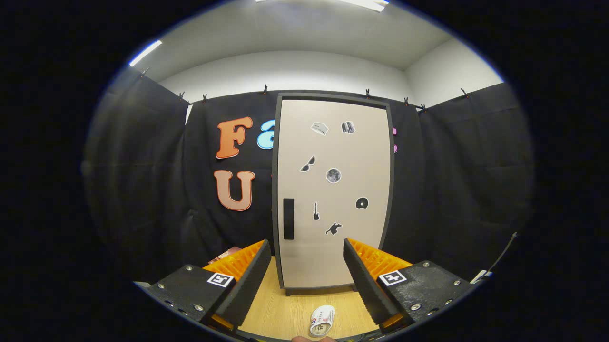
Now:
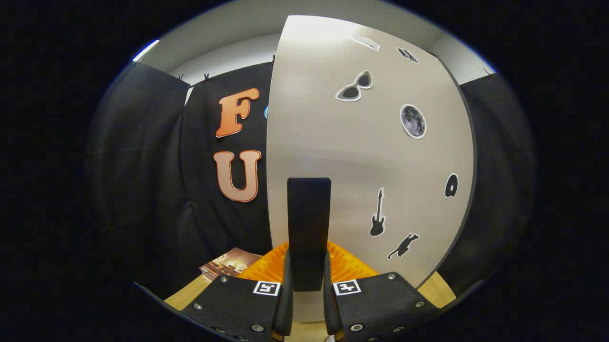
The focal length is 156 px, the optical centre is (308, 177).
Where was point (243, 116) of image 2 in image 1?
[240, 142]
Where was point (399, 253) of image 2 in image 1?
[335, 235]
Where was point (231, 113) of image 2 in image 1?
[229, 138]
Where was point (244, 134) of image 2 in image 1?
[240, 157]
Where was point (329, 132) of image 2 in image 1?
[299, 183]
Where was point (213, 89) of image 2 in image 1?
[212, 111]
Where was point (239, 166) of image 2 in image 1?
[236, 182]
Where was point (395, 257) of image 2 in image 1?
[333, 237]
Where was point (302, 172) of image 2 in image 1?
[289, 198]
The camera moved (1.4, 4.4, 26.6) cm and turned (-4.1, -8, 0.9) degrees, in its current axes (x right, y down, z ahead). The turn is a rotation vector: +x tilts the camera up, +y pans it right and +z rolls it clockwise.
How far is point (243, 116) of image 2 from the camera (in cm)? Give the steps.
In image 1: (240, 142)
Lens distortion: too large to triangulate
Estimated depth ~ 72.6 cm
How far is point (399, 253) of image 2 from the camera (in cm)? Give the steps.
In image 1: (335, 235)
Lens distortion: too large to triangulate
Estimated depth ~ 17.2 cm
